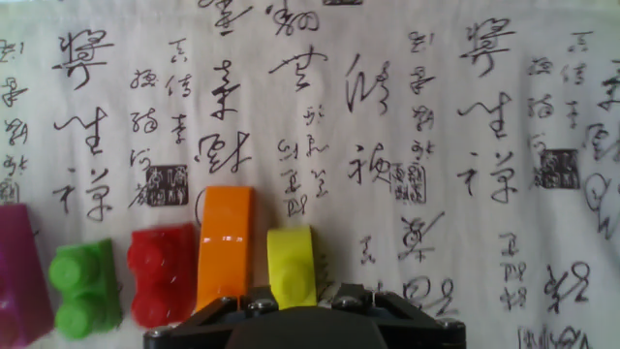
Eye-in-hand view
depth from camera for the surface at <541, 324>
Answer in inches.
13.2 in
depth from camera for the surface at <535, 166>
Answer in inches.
13.2 in
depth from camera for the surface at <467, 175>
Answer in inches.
13.2 in
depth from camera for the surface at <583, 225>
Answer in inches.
13.3 in
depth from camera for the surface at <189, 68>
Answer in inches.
12.8 in
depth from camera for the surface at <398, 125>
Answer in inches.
13.1 in
